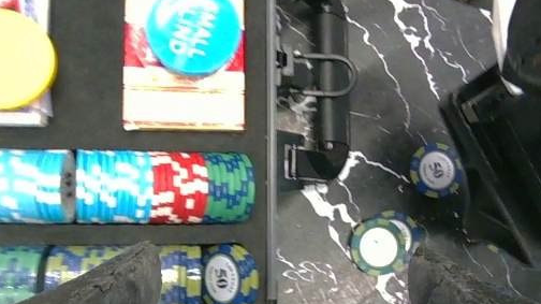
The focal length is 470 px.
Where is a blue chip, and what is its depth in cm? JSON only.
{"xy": [437, 170], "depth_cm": 33.7}
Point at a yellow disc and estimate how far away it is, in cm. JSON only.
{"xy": [0, 58], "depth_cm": 22.8}
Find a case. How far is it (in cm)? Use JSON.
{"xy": [87, 68], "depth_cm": 25.5}
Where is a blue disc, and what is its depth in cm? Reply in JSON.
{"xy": [191, 29], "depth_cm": 24.2}
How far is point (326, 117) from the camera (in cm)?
30.6
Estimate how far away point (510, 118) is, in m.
0.20
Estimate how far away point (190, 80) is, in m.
0.25
